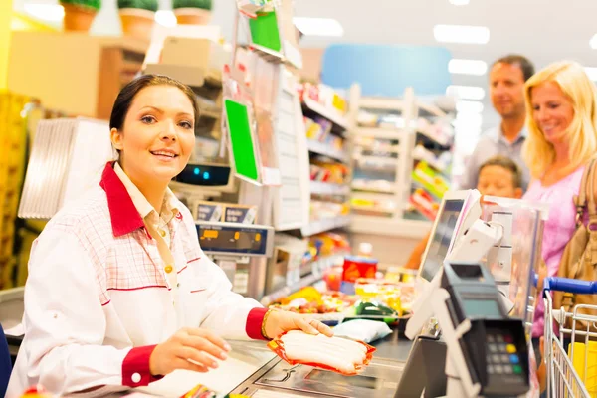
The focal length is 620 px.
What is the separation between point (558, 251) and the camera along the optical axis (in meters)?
2.83

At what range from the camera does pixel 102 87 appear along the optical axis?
3803mm

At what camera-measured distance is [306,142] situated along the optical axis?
4078 mm

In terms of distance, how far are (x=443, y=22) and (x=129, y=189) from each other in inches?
362

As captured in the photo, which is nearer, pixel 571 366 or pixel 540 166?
pixel 571 366

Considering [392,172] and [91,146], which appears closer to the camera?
[91,146]

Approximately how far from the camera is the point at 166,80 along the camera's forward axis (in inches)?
73.4

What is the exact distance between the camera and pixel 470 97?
17.1m

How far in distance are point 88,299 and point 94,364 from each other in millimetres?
163

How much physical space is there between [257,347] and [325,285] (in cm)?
158

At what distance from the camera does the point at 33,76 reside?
400 centimetres

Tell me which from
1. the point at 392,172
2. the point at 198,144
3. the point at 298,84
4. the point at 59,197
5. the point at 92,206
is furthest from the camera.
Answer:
the point at 392,172

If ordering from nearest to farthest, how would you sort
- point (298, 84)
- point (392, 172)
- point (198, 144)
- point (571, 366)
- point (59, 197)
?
point (571, 366), point (59, 197), point (198, 144), point (298, 84), point (392, 172)

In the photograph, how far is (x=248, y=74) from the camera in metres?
2.99

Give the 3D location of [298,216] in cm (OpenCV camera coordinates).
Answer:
(0, 10, 358)

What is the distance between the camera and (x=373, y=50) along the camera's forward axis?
1023 centimetres

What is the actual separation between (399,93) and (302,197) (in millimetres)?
6862

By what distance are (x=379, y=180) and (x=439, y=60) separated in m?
4.29

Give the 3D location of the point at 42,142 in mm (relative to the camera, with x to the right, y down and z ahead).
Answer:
(-1159, -254, 2805)

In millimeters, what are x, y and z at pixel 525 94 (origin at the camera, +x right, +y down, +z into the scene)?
(1152, -532, 3143)

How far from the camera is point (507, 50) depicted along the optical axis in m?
11.7

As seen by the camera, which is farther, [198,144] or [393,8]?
[393,8]

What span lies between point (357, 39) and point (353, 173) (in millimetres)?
6257
